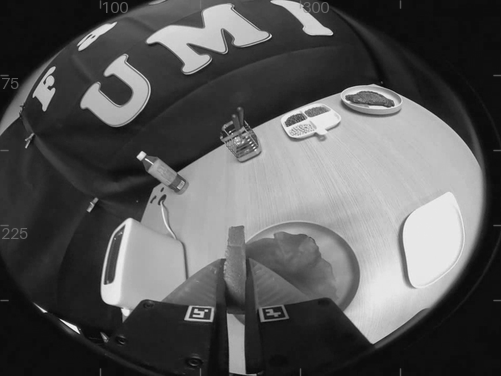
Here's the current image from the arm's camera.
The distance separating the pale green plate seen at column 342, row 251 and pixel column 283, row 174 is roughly 22.0 cm.
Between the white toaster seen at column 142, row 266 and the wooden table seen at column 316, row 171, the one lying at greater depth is the wooden table.
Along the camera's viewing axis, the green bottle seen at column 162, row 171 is 50.3 cm out.
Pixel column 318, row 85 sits 49.4 cm from the camera.
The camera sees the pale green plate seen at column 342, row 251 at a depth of 19.7 cm.
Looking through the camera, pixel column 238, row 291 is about 9.4 cm away.
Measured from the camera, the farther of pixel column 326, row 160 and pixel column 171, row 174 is pixel column 171, row 174.
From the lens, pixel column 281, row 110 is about 57.8 cm away.
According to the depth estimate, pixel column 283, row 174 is 36.3 cm from the camera.
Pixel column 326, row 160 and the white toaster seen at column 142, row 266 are 40.5 cm apart.
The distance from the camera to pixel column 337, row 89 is 50.2 cm.
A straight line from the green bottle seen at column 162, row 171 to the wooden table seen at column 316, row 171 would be 45.4 cm long.
